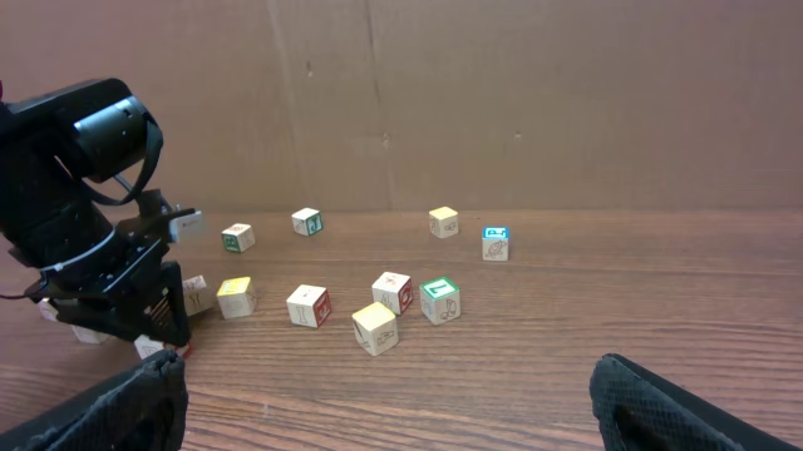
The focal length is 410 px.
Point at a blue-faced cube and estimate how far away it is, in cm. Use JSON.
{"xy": [494, 233], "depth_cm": 48.0}
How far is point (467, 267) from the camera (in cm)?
48.1
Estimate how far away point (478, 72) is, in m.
0.55
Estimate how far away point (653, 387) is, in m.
0.07
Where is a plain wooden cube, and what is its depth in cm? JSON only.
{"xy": [374, 318], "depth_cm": 36.3}
